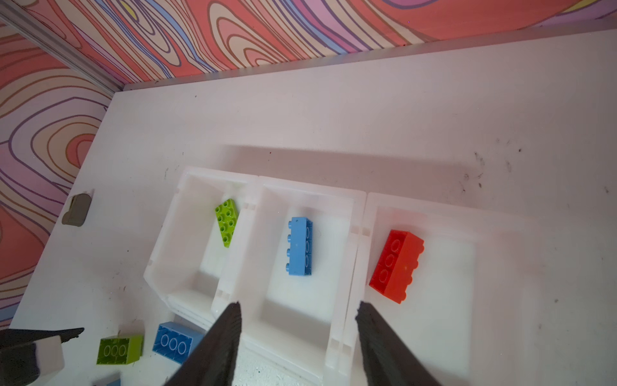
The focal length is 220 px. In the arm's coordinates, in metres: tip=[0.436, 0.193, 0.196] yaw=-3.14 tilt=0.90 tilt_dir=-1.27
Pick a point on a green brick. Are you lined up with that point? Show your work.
Green brick: at (119, 349)
Where the gripper would land if it went straight down: (335, 299)
Gap right in the image ≈ -0.337 m
Gap up in the image ≈ -0.072 m
Image right, in the arm's axes = (cos(yaw), sin(yaw)) = (cos(-3.14), sin(-3.14)) = (-1.000, -0.002)
Image up, in the arm's axes = (-sin(yaw), cos(yaw)) = (0.002, -1.000)
Move = gap right × image right + gap up × image up = -0.337 × (-1.000, -0.002) + (-0.072) × (0.002, -1.000) = (0.337, 0.073) m
New position = tip + move = (0.436, 0.193) + (0.337, 0.073) = (0.773, 0.266) m
Length of the move = √(0.337² + 0.073²) = 0.345 m
Lined up (within 0.02 m)? 0.345 ≥ 0.02, so no
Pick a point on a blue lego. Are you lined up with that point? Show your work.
Blue lego: at (299, 266)
Where the gripper would land if it went straight down: (335, 299)
Gap right in the image ≈ -0.048 m
Gap up in the image ≈ 0.029 m
Image right, in the arm's axes = (cos(yaw), sin(yaw)) = (cos(-3.14), sin(-3.14)) = (-1.000, -0.002)
Image up, in the arm's axes = (-sin(yaw), cos(yaw)) = (0.002, -1.000)
Move = gap right × image right + gap up × image up = -0.048 × (-1.000, -0.002) + 0.029 × (0.002, -1.000) = (0.048, -0.029) m
New position = tip + move = (0.436, 0.193) + (0.048, -0.029) = (0.484, 0.164) m
Length of the move = √(0.048² + (-0.029)²) = 0.056 m
Lined up (within 0.02 m)? 0.056 ≥ 0.02, so no
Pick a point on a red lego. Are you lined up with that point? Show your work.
Red lego: at (403, 247)
Where the gripper would land if it went straight down: (335, 299)
Gap right in the image ≈ 0.064 m
Gap up in the image ≈ 0.043 m
Image right, in the arm's axes = (cos(yaw), sin(yaw)) = (cos(-3.14), sin(-3.14)) = (-1.000, -0.002)
Image up, in the arm's axes = (-sin(yaw), cos(yaw)) = (0.002, -1.000)
Move = gap right × image right + gap up × image up = 0.064 × (-1.000, -0.002) + 0.043 × (0.002, -1.000) = (-0.064, -0.043) m
New position = tip + move = (0.436, 0.193) + (-0.064, -0.043) = (0.372, 0.150) m
Length of the move = √((-0.064)² + (-0.043)²) = 0.077 m
Lined up (within 0.02 m)? 0.077 ≥ 0.02, so no
